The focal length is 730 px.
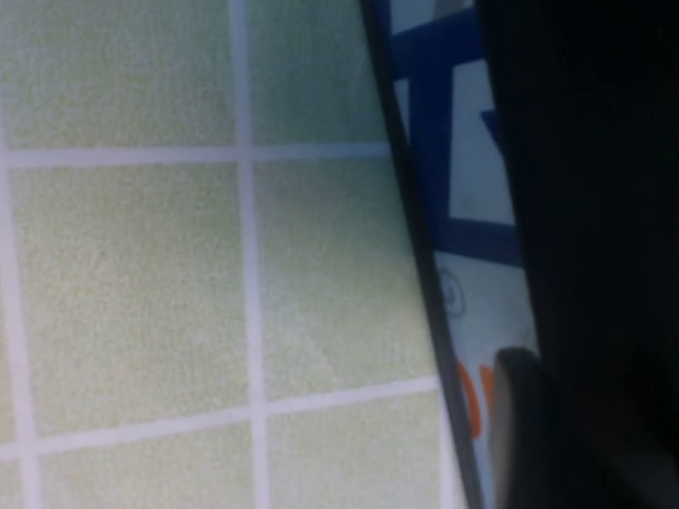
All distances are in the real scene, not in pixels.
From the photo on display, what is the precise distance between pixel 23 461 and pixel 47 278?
3.2 cm

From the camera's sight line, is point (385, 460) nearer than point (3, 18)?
No

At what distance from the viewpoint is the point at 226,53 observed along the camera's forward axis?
0.131m

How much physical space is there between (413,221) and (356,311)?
0.021 meters

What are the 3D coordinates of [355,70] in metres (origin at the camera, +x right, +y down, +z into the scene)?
(0.003, -0.035, 0.140)

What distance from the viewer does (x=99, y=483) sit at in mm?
129

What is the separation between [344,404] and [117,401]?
0.043 metres

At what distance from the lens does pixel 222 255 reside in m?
0.135

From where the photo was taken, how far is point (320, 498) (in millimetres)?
143

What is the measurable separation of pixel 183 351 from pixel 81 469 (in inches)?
1.04

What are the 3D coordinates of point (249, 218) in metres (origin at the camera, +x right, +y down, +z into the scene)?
(-0.017, -0.007, 0.136)

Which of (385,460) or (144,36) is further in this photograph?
(385,460)

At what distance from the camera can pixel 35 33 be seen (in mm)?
120

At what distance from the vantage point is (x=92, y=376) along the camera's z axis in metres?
0.129

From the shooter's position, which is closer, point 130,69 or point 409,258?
point 130,69

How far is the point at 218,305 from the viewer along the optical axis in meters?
0.136

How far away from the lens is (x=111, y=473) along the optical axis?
5.10 inches

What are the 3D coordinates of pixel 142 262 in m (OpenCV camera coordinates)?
(-0.035, 0.001, 0.130)

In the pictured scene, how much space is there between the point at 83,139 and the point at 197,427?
5.5 cm

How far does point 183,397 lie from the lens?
0.441ft
